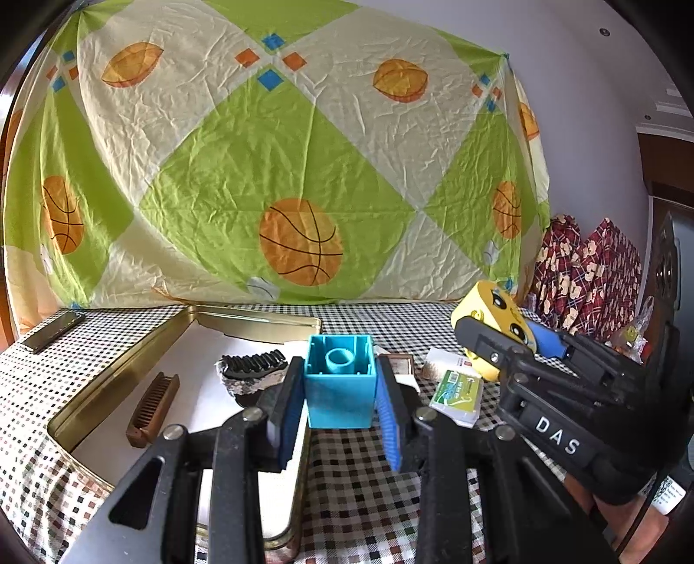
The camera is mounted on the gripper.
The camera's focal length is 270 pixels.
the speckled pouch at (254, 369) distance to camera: 23.0cm.
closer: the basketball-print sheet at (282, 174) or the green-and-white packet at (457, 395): The green-and-white packet.
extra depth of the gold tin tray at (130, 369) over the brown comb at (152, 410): 2.9cm.
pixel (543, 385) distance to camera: 7.8cm.
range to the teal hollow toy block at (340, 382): 10.8cm.
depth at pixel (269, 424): 7.4cm.
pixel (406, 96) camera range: 42.7cm.
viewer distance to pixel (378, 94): 41.1cm.
